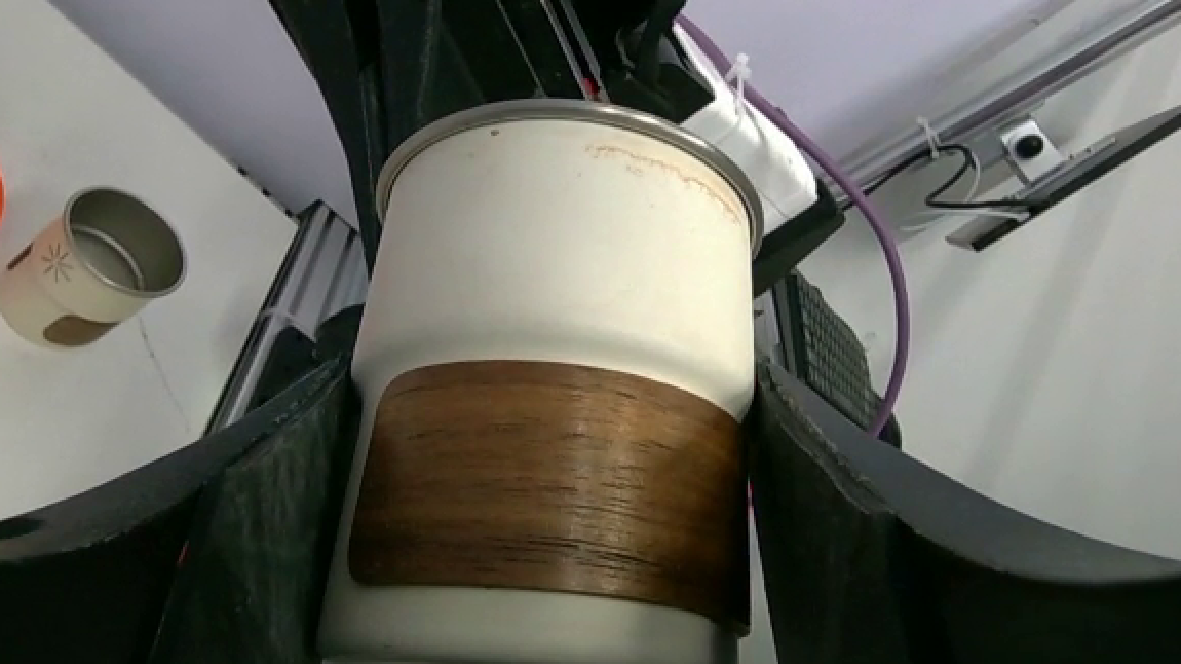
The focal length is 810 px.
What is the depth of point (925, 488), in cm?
8.7
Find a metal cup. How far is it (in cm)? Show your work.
Pixel: (66, 286)
Endpoints: (29, 338), (155, 211)
Span in pixels = sqrt((155 - 29)**2 + (338 - 211)**2) = 179 px
Physical span ~ 10.5 cm
Distance from the camera = focal length * physical span / span in pixels = 810 * 10.5 / 179 = 47.5 cm
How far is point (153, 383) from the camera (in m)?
0.548
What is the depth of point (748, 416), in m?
0.128
